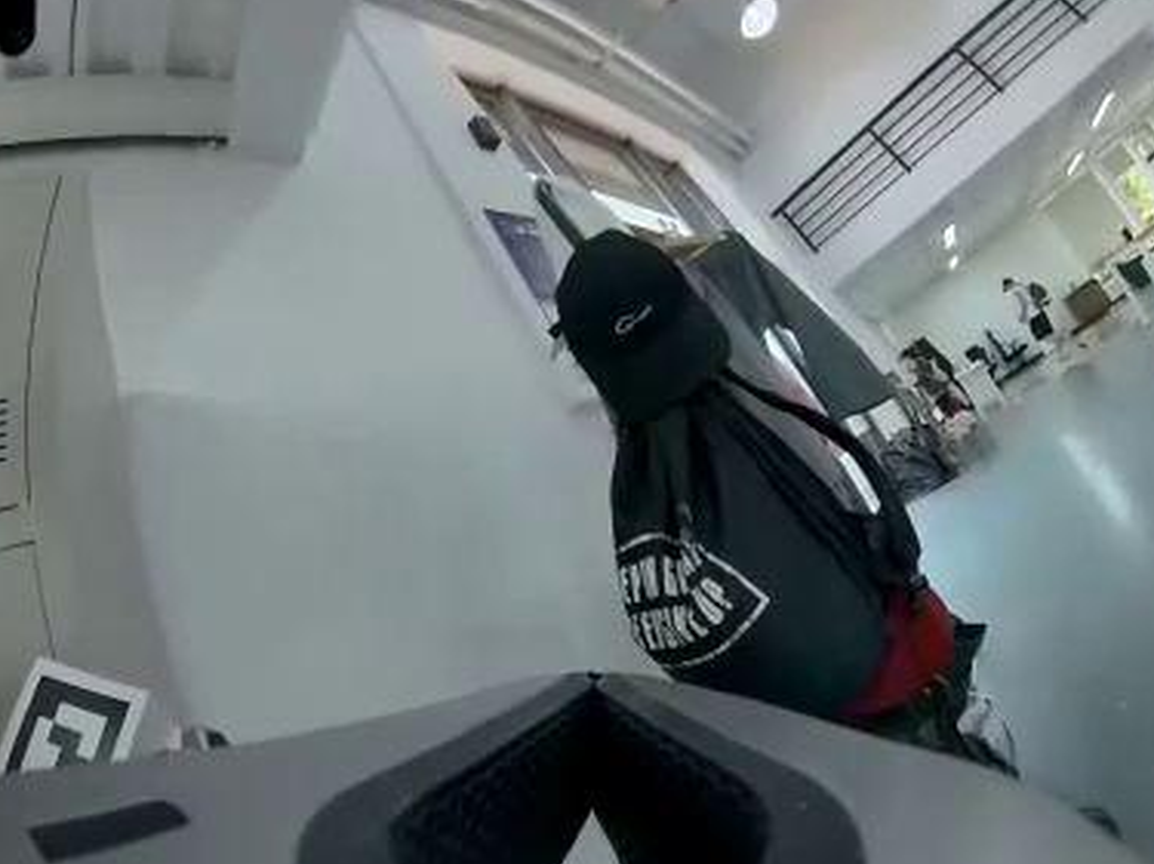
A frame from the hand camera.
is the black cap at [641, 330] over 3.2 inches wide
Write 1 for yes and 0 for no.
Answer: 1
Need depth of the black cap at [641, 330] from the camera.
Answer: 52.6 centimetres.
